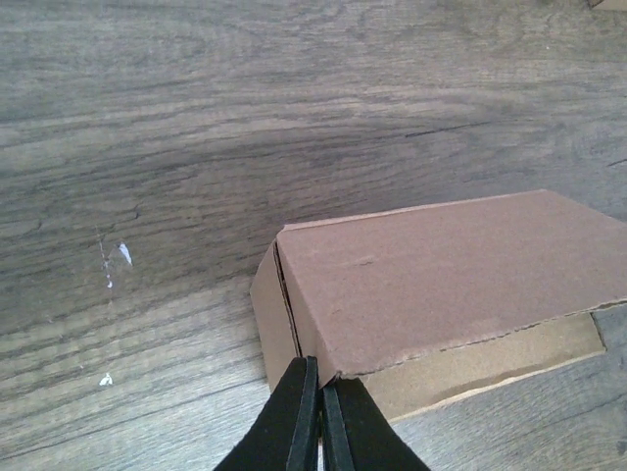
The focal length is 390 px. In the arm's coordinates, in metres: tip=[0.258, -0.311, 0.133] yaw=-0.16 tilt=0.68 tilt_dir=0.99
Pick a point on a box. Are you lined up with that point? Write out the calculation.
Box: pixel (436, 303)
Going straight down, the gripper lands at: (250, 339)
Error right in the picture ≈ 0.026 m
Error up in the picture ≈ 0.017 m
Picture right, in the arm's axes = (cos(yaw), sin(yaw)) = (cos(-0.16), sin(-0.16)) = (0.987, -0.159)
Picture up, in the arm's axes = (-sin(yaw), cos(yaw)) = (0.159, 0.987)
Move = error right × picture right + error up × picture up = 0.026 × (0.987, -0.159) + 0.017 × (0.159, 0.987) = (0.028, 0.013) m
Target = tip + move = (0.258, -0.311) + (0.028, 0.013) = (0.286, -0.298) m
Distance to move = √(0.028² + 0.013²) = 0.031 m
Lined up (within 0.02 m)? 0.031 ≥ 0.02, so no
